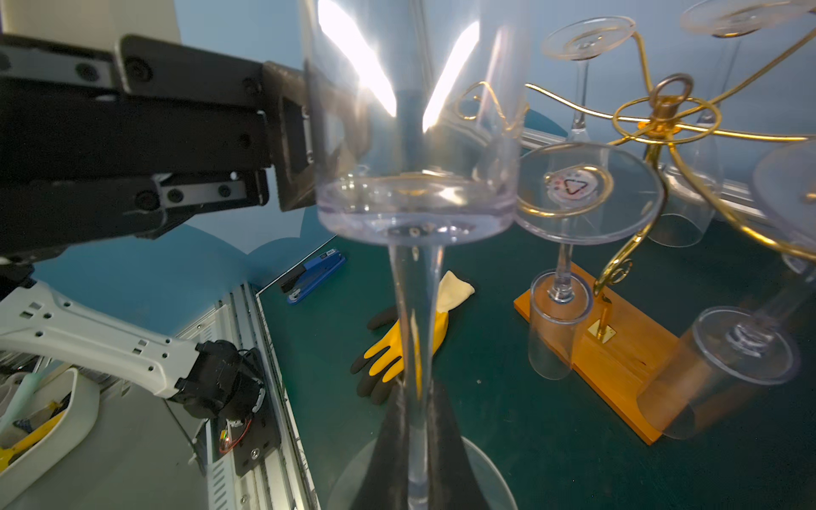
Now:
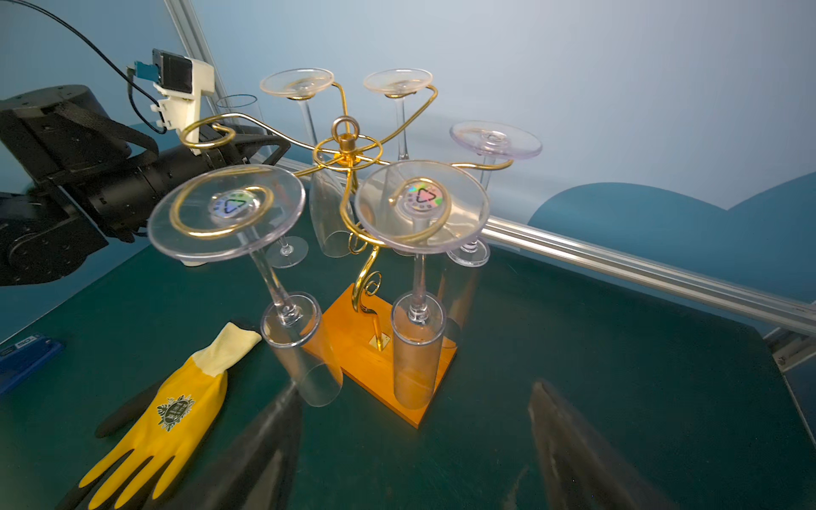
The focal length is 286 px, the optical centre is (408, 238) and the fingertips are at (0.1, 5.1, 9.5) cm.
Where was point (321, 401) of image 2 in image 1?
[548, 374]
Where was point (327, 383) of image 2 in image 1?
[561, 362]
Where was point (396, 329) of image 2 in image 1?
[702, 346]
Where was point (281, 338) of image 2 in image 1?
[553, 314]
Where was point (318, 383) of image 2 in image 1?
[554, 359]
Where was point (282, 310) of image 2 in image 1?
[560, 286]
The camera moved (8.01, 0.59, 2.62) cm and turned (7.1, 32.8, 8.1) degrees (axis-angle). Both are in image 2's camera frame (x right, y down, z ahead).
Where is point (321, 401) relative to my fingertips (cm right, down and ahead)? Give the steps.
Match in image 1: (548, 374)
Lens distortion: small
With the camera's turn undone = (548, 374) rotated by (-7.1, -32.8, -8.1) degrees = (396, 392)
Parallax in x = 396 - 321 = 75 px
Pixels from centre = 396 - 408 = -12 px
Depth = (focal length * move right - pixels from centre * move ahead) / parallax = (286 * 8.01 - (-12) * 2.62) / 75 = (2290.86 - (-31.44)) / 75 = 2322.3 / 75 = 31.0 cm
Right of the camera ~ -9.4 cm
Down from the camera ~ 16.6 cm
From the fingertips = (right, down, depth) - fingertips = (-9.4, 16.6, 31.0) - (0.1, 5.1, 9.5) = (-9.5, 11.5, 21.5) cm
Between the fingers? no
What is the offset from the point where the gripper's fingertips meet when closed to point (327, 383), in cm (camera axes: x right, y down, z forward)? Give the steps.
Match in image 1: (561, 362)
Lens distortion: small
With the camera's turn undone = (561, 362) rotated by (-7.1, -32.8, -8.1) degrees = (405, 377)
Parallax in x = 405 - 327 = 78 px
Pixels from centre = 405 - 408 = -3 px
Depth = (focal length * move right - pixels from centre * move ahead) / parallax = (286 * 8.01 - (-3) * 2.62) / 78 = (2290.86 - (-7.86)) / 78 = 2298.72 / 78 = 29.5 cm
Right of the camera ~ -8.4 cm
Down from the camera ~ 14.0 cm
From the fingertips = (right, down, depth) - fingertips = (-8.4, 14.0, 29.5) - (0.1, 5.1, 9.5) = (-8.5, 8.9, 20.0) cm
Between the fingers? no
